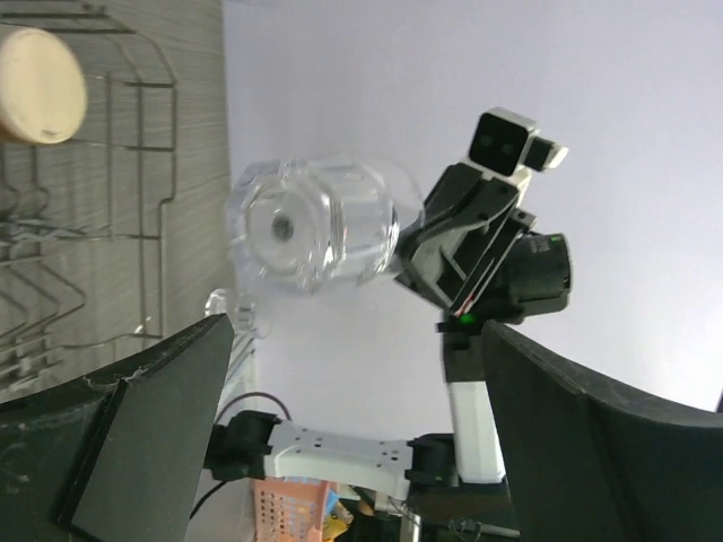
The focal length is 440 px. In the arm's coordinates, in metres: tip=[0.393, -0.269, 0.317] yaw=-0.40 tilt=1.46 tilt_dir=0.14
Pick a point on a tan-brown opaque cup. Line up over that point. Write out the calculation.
Tan-brown opaque cup: pixel (43, 95)
Where the gripper would land: left of the image
Error right in the image ≈ 0.120 m
Error up in the image ≈ 0.076 m
Image right, in the arm's axes = (cos(yaw), sin(yaw)) = (cos(-0.40), sin(-0.40)) = (0.921, -0.389)
Image up, in the arm's axes = (-sin(yaw), cos(yaw)) = (0.389, 0.921)
Move = error right · image right + error up · image up = 0.120 · (0.921, -0.389) + 0.076 · (0.389, 0.921) = (0.140, 0.023) m
New position = tip + move = (0.393, -0.269) + (0.140, 0.023) = (0.533, -0.246) m
Length of the move = √(0.140² + 0.023²) = 0.142 m
Lined up before moving (within 0.02 m)? 0.142 ≥ 0.02, so no
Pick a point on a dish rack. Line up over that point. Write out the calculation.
Dish rack: pixel (86, 200)
Where the gripper would land: left of the image
Error right in the image ≈ 0.255 m
Error up in the image ≈ -0.014 m
Image right, in the arm's axes = (cos(yaw), sin(yaw)) = (cos(-0.40), sin(-0.40)) = (0.921, -0.389)
Image up, in the arm's axes = (-sin(yaw), cos(yaw)) = (0.389, 0.921)
Move = error right · image right + error up · image up = 0.255 · (0.921, -0.389) + (-0.014) · (0.389, 0.921) = (0.229, -0.112) m
New position = tip + move = (0.393, -0.269) + (0.229, -0.112) = (0.622, -0.381) m
Length of the move = √(0.229² + (-0.112)²) = 0.255 m
Lined up before moving (within 0.02 m)? 0.255 ≥ 0.02, so no
